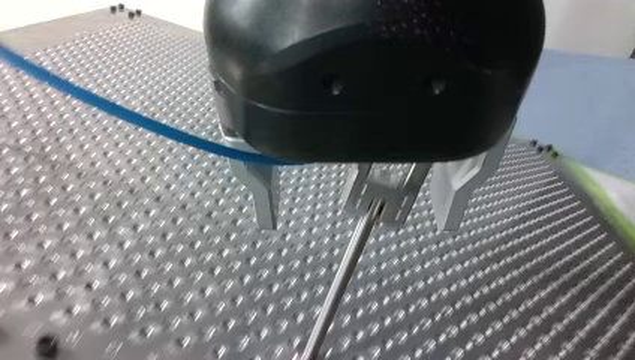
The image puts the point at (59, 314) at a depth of 23.8 centimetres.
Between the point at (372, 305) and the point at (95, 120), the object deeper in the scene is the point at (95, 120).
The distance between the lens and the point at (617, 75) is 97.2 centimetres.
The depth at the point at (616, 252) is 52.8 centimetres.
